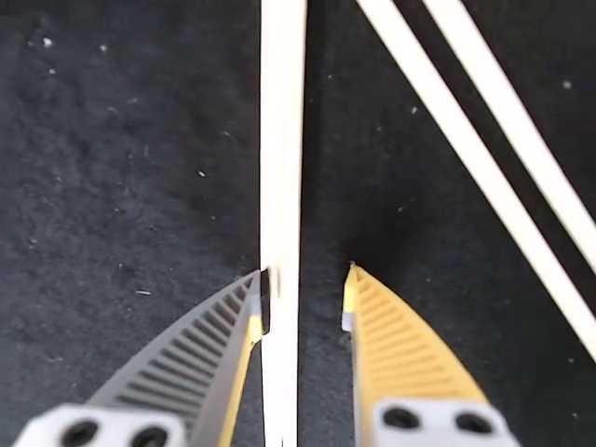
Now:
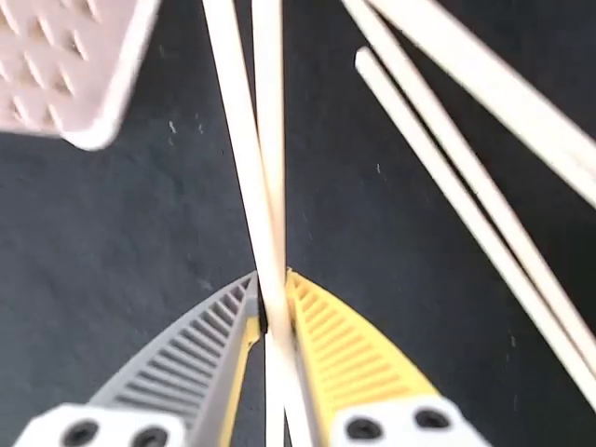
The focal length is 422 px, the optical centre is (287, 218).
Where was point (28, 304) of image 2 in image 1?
out of view
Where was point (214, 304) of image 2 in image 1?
on the gripper
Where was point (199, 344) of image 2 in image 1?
on the gripper
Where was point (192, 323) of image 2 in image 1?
on the gripper
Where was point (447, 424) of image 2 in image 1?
on the gripper
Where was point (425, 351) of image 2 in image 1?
hidden
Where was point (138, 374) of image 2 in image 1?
on the gripper
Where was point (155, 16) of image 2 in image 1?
out of view
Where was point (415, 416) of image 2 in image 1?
on the gripper
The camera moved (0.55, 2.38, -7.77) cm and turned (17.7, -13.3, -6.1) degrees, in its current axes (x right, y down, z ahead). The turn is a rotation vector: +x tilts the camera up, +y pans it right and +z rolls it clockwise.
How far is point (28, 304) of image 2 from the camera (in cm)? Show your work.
In image 1: out of view, so can't triangulate
Depth ≈ 23.7 cm
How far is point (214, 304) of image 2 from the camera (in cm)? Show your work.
In image 1: it moves with the camera, so can't triangulate
Depth ≈ 11.1 cm
